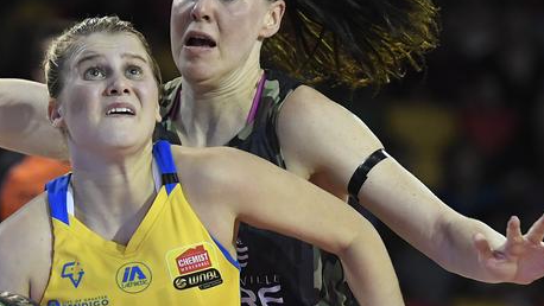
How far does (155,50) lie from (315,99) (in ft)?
33.0

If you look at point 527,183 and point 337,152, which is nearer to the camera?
point 337,152

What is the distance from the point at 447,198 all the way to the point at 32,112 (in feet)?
31.1

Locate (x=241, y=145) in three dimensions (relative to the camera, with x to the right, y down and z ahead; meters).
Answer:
(-0.08, -0.02, 6.99)

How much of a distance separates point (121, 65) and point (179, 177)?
0.98ft

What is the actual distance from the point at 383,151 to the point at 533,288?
9556mm

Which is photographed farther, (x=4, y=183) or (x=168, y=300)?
(x=4, y=183)

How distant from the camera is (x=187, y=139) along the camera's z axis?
23.7ft

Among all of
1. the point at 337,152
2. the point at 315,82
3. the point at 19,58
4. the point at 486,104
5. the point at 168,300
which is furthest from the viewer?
the point at 486,104

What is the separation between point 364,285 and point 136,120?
78 cm

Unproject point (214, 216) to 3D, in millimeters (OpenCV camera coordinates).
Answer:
(-129, 142, 6058)

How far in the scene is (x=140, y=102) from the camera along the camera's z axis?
19.7 feet

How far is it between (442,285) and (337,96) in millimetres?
3750

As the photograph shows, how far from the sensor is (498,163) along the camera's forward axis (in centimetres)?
1733

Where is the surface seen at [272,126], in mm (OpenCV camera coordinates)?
(2, -69, 7028)

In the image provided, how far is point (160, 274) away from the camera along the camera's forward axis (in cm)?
581

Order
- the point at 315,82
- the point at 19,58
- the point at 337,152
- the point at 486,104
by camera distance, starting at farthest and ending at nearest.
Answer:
the point at 486,104, the point at 19,58, the point at 315,82, the point at 337,152

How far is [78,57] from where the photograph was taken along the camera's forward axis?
6144 mm

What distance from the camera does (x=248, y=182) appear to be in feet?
20.1

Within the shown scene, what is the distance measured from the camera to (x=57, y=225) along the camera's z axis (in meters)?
6.00

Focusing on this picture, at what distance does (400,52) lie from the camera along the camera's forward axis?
26.2 feet

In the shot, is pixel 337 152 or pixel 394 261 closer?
pixel 337 152

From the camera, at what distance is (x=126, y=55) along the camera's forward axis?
6110 millimetres
